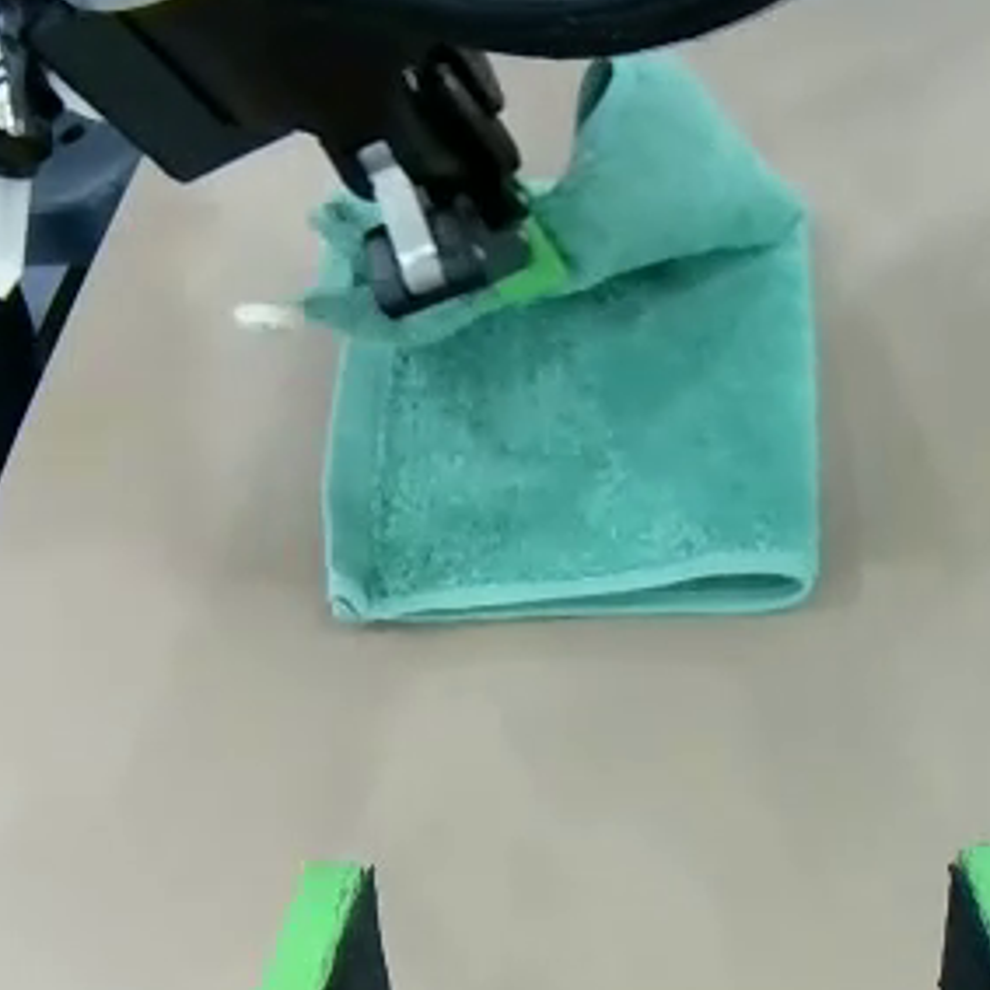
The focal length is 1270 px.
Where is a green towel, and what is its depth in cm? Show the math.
Pixel: (592, 449)
Edge pixels: (346, 348), (814, 330)
Size in the image = sqrt((814 - 346)^2 + (348 - 330)^2) = 468 px
Real size ≈ 17.4 cm
Distance from the camera = focal length * real size / size in the image = 1270 * 17.4 / 468 = 47.2 cm
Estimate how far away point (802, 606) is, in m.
0.412
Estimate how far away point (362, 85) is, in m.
0.255
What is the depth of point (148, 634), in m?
0.429
